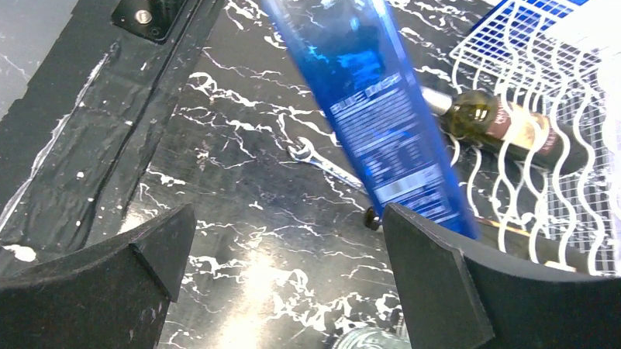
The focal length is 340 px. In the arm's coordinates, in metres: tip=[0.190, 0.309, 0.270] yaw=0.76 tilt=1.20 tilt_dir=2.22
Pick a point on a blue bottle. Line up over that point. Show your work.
Blue bottle: pixel (327, 11)
Spot straight below the gripper: (225, 250)
Error right in the image ≈ 0.021 m
Error up in the image ≈ 0.107 m
Image right, in the arm's axes = (cos(yaw), sin(yaw)) = (cos(0.76), sin(0.76)) = (0.725, 0.689)
Image up, in the arm's axes = (-sin(yaw), cos(yaw)) = (-0.689, 0.725)
Move = error right × image right + error up × image up = 0.021 × (0.725, 0.689) + 0.107 × (-0.689, 0.725) = (-0.058, 0.092) m
Target = tip + move = (0.190, 0.309) + (-0.058, 0.092) = (0.132, 0.401) m
Distance to move = √((-0.058)² + 0.092²) = 0.109 m
Lined up already (within 0.02 m)? 0.109 ≥ 0.02, so no
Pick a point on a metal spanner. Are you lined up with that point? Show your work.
Metal spanner: pixel (302, 153)
Spot straight below the gripper: (225, 250)
Error right in the image ≈ 0.092 m
Error up in the image ≈ 0.123 m
Image right, in the arm's axes = (cos(yaw), sin(yaw)) = (cos(0.76), sin(0.76)) = (0.725, 0.689)
Image up, in the arm's axes = (-sin(yaw), cos(yaw)) = (-0.689, 0.725)
Move = error right × image right + error up × image up = 0.092 × (0.725, 0.689) + 0.123 × (-0.689, 0.725) = (-0.018, 0.153) m
Target = tip + move = (0.190, 0.309) + (-0.018, 0.153) = (0.172, 0.462) m
Distance to move = √((-0.018)² + 0.153²) = 0.154 m
Lined up (within 0.02 m)? 0.154 ≥ 0.02, so no
